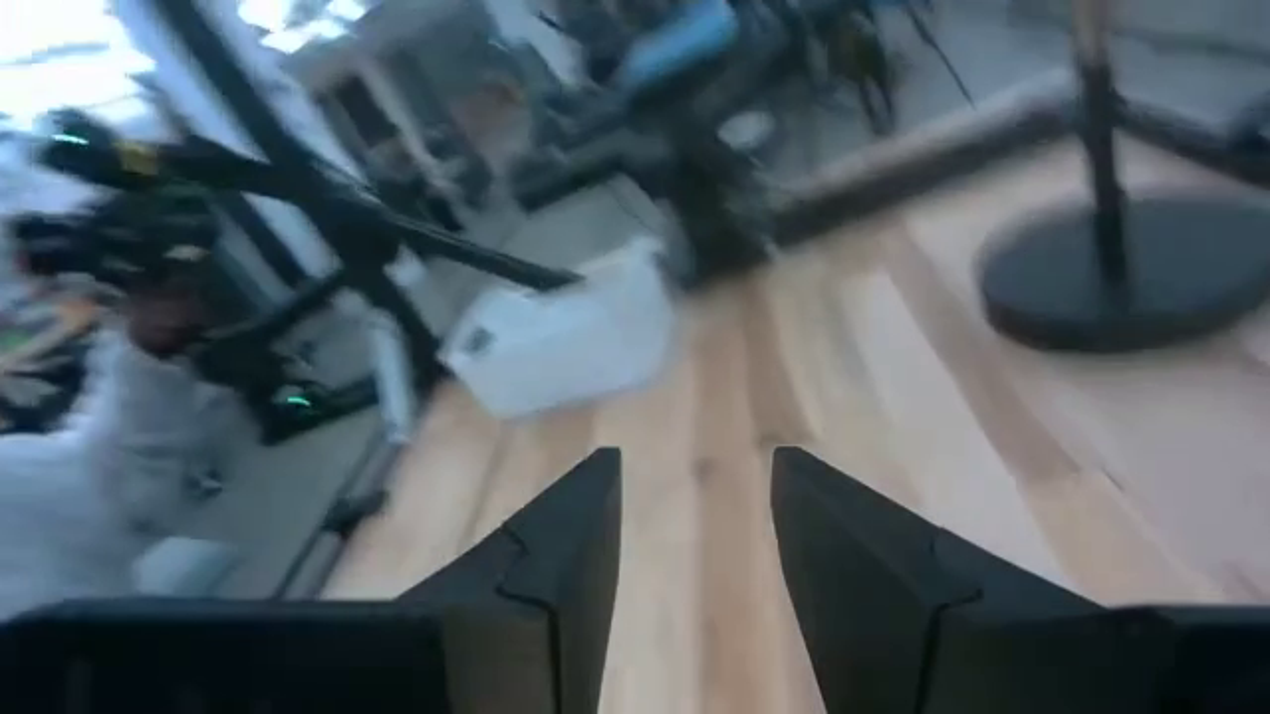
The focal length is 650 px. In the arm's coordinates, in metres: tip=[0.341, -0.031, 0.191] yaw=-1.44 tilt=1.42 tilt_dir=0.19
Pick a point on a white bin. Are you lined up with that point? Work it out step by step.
White bin: at (566, 346)
Where the gripper would land if it went straight down: below the picture
Gap right in the picture: about -0.138 m
Gap up in the picture: about 0.394 m
Picture right, in the arm's axes = (cos(yaw), sin(yaw)) = (cos(-1.44), sin(-1.44)) = (0.130, -0.991)
Picture up, in the arm's axes = (-sin(yaw), cos(yaw)) = (0.991, 0.130)
Move = gap right * picture right + gap up * picture up = -0.138 * (0.130, -0.991) + 0.394 * (0.991, 0.130) = (0.373, 0.188) m
Target = tip + move = (0.341, -0.031) + (0.373, 0.188) = (0.714, 0.157) m
Length of the move = sqrt(0.373^2 + 0.188^2) = 0.418 m
Lined up (within 0.02 m)? 0.418 >= 0.02, so no
